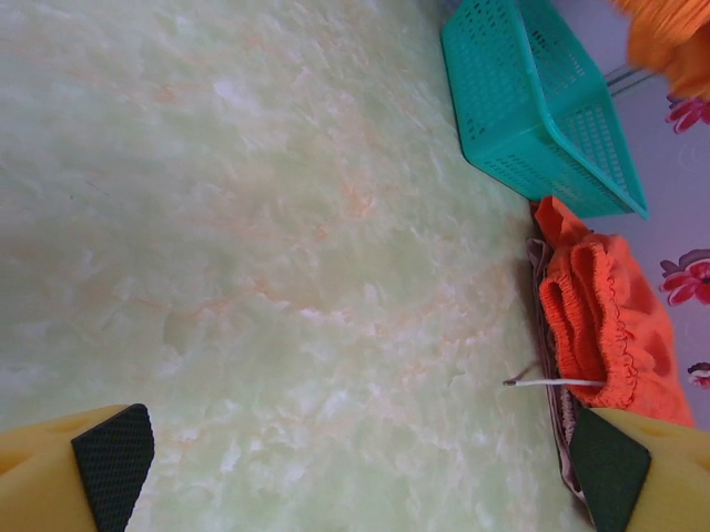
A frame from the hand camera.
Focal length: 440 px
Is the basket at (533, 100) at a distance of at most 20 cm from the gripper's fingertips, in a straight line? True or false? -> False.
Hey, are your fingertips off to the left of the folded orange shorts at (605, 321)? True or false? -> True.
In the wrist camera image, which vertical direction is the folded orange shorts at (605, 321) from the basket at (533, 100)? Reply with down or up. -> Down.
